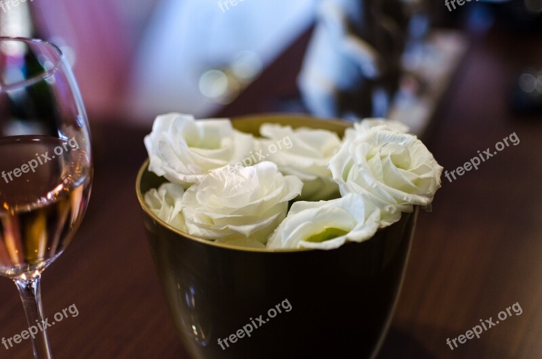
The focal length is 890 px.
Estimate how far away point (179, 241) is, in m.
0.444
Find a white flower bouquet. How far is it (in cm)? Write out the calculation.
Position in the image: (286, 180)
Edge pixels: (148, 168), (439, 182)
Size in pixels = sqrt((439 - 148)^2 + (182 - 168)^2) = 291 px
Real size: about 15.0 cm
Distance from the camera = focal length * real size / size in pixels = 890 * 15.0 / 291 = 45.9 cm
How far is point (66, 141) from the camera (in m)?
0.460
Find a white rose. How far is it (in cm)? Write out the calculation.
Position in the image: (240, 203)
Edge pixels: (187, 218), (302, 186)
Size in pixels = sqrt((302 - 187)^2 + (218 - 186)^2) = 119 px
Real size: about 6.1 cm
Distance from the camera = focal length * real size / size in pixels = 890 * 6.1 / 119 = 45.6 cm
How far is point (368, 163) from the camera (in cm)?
44.9
